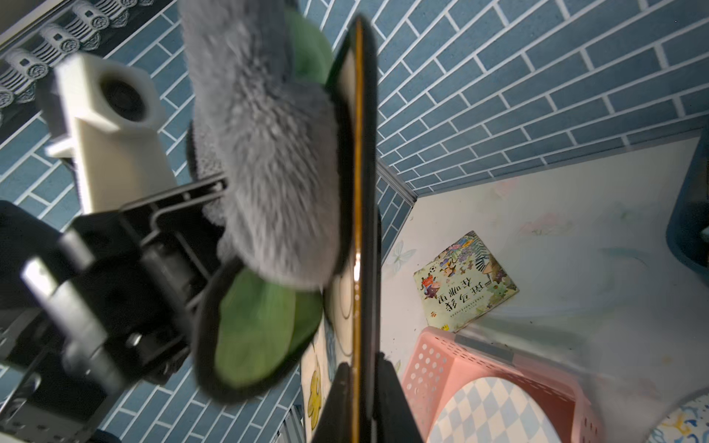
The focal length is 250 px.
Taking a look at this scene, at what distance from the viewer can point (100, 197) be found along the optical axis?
0.374 ft

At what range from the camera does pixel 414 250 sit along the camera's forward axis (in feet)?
2.296

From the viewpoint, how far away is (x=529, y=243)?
44.5 cm

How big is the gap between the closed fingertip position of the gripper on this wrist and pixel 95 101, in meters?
0.158

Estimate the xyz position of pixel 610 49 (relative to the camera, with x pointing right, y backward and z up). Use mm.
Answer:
(344, -338, 230)

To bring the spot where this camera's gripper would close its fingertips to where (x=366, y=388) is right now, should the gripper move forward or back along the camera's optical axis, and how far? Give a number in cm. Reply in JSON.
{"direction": "back", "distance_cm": 3.0}

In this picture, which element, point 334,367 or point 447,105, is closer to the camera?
point 334,367

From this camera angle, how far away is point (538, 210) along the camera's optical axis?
46.8 centimetres

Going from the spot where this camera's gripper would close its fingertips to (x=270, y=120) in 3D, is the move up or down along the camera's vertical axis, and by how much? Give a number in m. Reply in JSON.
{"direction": "up", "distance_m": 0.075}

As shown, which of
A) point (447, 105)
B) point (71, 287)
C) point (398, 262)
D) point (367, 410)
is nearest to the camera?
point (367, 410)

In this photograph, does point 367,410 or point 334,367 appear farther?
point 334,367

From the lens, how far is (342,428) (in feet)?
0.204

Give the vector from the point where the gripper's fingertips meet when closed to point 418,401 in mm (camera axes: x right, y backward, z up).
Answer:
(93, -293, -199)

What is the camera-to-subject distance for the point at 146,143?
0.428 feet

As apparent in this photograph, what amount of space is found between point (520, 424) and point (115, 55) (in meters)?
0.916

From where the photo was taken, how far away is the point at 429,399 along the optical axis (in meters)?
0.395

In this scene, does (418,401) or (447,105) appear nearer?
(418,401)

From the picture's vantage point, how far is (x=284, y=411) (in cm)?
70.8

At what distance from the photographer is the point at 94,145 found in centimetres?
11.5

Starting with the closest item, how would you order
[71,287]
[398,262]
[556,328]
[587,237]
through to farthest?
[71,287] → [556,328] → [587,237] → [398,262]

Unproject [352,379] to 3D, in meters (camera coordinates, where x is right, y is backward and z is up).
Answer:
(-0.001, -0.067, -0.038)

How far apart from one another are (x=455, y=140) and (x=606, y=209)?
1.053 ft

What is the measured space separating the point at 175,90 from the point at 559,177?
2.777 feet

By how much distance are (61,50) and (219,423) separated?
2.735 ft

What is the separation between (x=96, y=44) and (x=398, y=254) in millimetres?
825

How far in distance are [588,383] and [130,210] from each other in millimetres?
443

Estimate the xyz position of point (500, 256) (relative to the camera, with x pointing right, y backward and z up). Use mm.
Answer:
(272, -473, -47)
